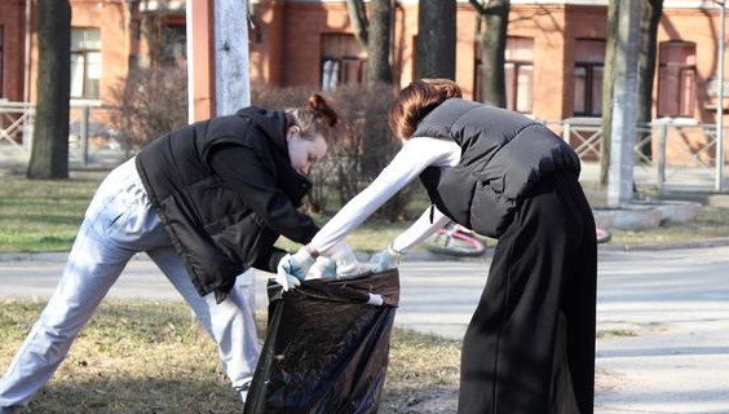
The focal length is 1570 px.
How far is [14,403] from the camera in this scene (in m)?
6.81

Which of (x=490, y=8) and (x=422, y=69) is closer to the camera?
(x=422, y=69)

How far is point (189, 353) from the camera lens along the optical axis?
8717 millimetres

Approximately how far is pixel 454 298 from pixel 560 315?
7.50 meters

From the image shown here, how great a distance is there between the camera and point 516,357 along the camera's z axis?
19.5 ft

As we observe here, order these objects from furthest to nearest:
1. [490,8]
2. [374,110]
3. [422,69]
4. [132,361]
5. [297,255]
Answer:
[490,8], [422,69], [374,110], [132,361], [297,255]

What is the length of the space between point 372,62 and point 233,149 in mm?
21789

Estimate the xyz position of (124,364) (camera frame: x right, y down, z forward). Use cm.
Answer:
(-128, 84, 840)

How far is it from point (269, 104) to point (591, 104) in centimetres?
2172

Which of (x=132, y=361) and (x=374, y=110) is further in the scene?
(x=374, y=110)

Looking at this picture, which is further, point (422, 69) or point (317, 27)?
point (317, 27)

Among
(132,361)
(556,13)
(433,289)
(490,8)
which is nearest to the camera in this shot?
(132,361)

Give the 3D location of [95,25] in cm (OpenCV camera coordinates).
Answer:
(-756, -509, 4397)

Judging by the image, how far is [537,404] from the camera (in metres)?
6.01

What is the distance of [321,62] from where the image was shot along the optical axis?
141 ft

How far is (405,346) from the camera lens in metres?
9.43

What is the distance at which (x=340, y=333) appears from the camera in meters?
6.37

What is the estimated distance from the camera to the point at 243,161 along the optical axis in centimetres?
639

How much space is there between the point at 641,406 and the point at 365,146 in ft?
40.3

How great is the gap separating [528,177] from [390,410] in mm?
2208

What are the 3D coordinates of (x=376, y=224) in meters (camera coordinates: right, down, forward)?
(0.16, 0.23, 20.20)

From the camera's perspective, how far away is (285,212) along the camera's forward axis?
250 inches

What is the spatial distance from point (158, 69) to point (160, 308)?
12671mm
